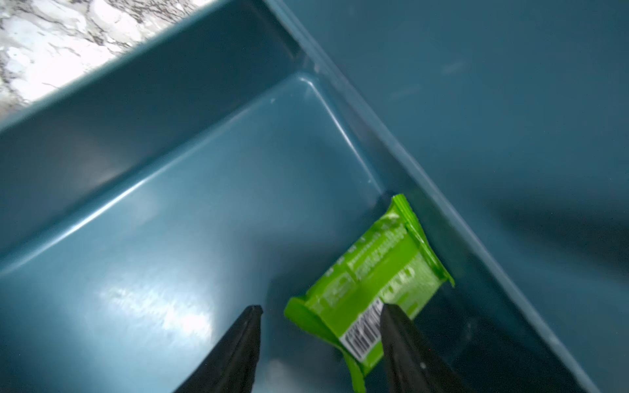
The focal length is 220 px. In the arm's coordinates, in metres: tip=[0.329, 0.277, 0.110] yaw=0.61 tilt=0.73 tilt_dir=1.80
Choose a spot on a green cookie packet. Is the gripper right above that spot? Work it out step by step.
Green cookie packet: pixel (371, 282)
Going straight down, the gripper lands at: (312, 314)
Error right in the picture ~ 0.029 m
Error up in the picture ~ 0.013 m
Picture right, in the arm's axes = (cos(yaw), sin(yaw)) = (cos(0.61), sin(0.61)) = (0.820, 0.573)
Picture up, in the arm's axes = (-sin(yaw), cos(yaw)) = (-0.573, 0.820)
Move = error right * picture right + error up * picture up = 0.029 * (0.820, 0.573) + 0.013 * (-0.573, 0.820) = (0.016, 0.027) m
New position = tip + move = (0.329, 0.277) + (0.016, 0.027) = (0.345, 0.304) m
Distance to move = sqrt(0.016**2 + 0.027**2) = 0.031 m
Lined up (within 0.02 m)? 0.031 >= 0.02, so no
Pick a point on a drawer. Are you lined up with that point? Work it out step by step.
Drawer: pixel (190, 210)
Going straight down, the gripper lands at: (312, 314)
Error right in the picture ~ -0.061 m
Error up in the picture ~ 0.047 m
Picture right, in the arm's axes = (cos(yaw), sin(yaw)) = (cos(0.61), sin(0.61)) = (0.820, 0.573)
Picture up, in the arm's axes = (-sin(yaw), cos(yaw)) = (-0.573, 0.820)
Move = error right * picture right + error up * picture up = -0.061 * (0.820, 0.573) + 0.047 * (-0.573, 0.820) = (-0.077, 0.004) m
New position = tip + move = (0.329, 0.277) + (-0.077, 0.004) = (0.252, 0.281) m
Distance to move = sqrt((-0.077)**2 + 0.004**2) = 0.077 m
Lined up (within 0.02 m)? 0.077 >= 0.02, so no
